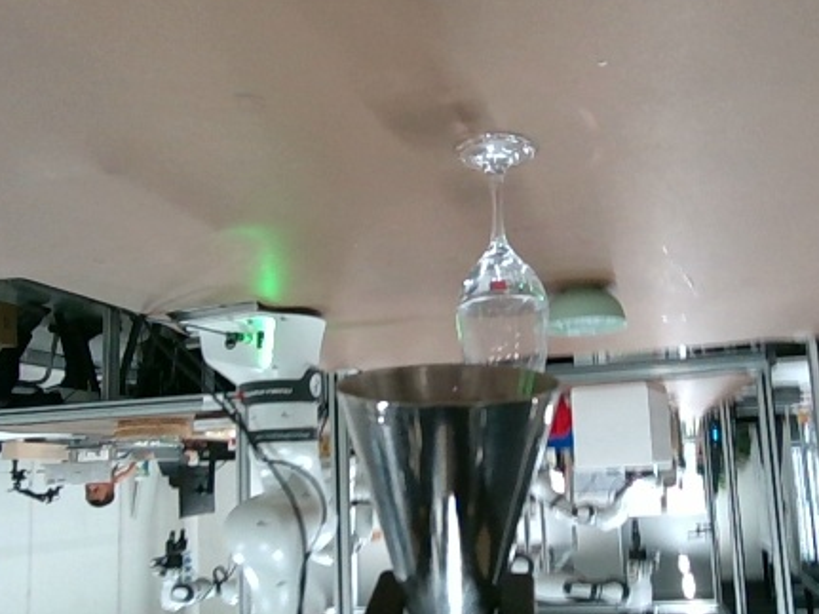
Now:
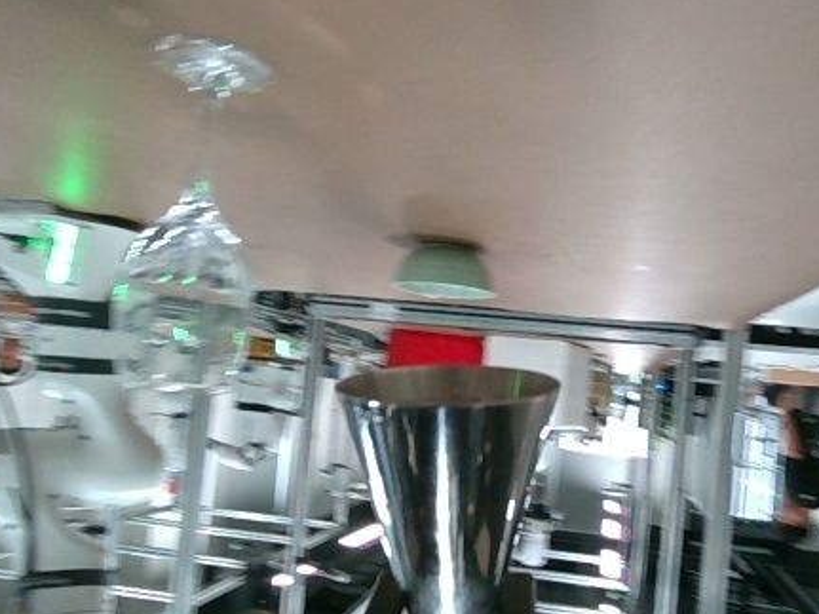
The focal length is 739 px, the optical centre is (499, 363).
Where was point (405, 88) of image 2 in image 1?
[624, 147]
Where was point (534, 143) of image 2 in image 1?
[701, 177]
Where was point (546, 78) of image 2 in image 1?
[732, 123]
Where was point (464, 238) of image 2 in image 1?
[601, 278]
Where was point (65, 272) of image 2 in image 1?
[270, 358]
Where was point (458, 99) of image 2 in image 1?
[660, 150]
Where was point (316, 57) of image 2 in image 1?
[571, 134]
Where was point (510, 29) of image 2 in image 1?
[721, 92]
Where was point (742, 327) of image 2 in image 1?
out of view
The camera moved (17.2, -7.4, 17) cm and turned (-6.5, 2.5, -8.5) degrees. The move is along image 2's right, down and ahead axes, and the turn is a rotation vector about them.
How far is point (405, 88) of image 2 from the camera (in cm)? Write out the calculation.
Match in image 1: (624, 147)
Lens distortion: small
Corrected for the turn = (624, 147) rotated by (6.5, -2.5, 8.5) degrees = (633, 74)
Parallax in x = 633 - 405 = 228 px
Pixels from centre = 633 - 499 = 134 px
Depth = (focal length · move right - pixels from centre · move ahead) / parallax = (739 · 17.2 - 134 · 17) / 228 = (12710.8 - 2278) / 228 = 10432.8 / 228 = 45.8 cm
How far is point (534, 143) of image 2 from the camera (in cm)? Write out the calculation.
Match in image 1: (701, 177)
Lens distortion: small
Corrected for the turn = (701, 177) rotated by (6.5, -2.5, 8.5) degrees = (705, 119)
Parallax in x = 705 - 534 = 171 px
Pixels from centre = 705 - 499 = 206 px
Depth = (focal length · move right - pixels from centre · move ahead) / parallax = (739 · 17.2 - 206 · 17) / 171 = (12710.8 - 3502) / 171 = 9208.8 / 171 = 53.9 cm
